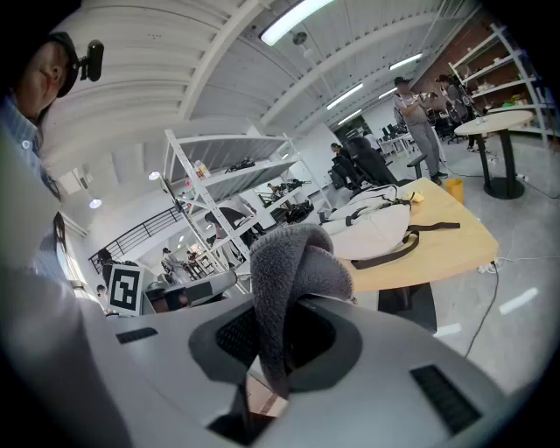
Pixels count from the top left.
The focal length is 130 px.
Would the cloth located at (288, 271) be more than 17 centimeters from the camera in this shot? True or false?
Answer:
False.
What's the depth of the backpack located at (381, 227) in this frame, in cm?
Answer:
Close to 34 centimeters.
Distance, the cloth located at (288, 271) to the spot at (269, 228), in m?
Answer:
They're about 4.96 meters apart.
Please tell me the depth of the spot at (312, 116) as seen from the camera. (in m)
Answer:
The spot at (312, 116) sits about 3.69 meters away.
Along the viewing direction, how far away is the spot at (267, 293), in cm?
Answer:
It's roughly 8 centimeters from the lens.
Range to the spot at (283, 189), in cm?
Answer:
Maybe 172 centimeters.
